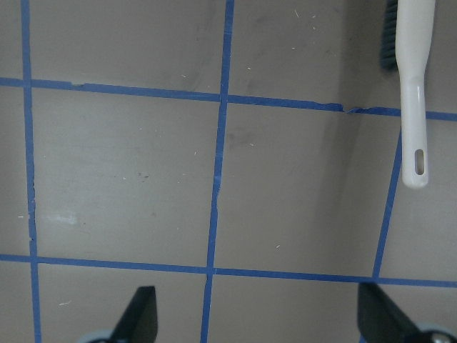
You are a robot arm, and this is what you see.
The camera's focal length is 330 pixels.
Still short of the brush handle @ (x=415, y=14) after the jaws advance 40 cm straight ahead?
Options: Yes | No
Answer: No
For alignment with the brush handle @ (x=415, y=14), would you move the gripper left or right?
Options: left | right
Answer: right
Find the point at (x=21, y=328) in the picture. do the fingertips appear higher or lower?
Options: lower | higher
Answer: higher
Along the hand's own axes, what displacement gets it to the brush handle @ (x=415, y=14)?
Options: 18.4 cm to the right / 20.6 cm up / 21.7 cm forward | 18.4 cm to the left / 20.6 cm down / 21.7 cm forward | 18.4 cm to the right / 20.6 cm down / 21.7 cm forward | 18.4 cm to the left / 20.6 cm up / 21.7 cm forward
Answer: 18.4 cm to the right / 20.6 cm up / 21.7 cm forward
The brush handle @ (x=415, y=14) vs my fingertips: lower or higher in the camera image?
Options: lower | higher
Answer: higher
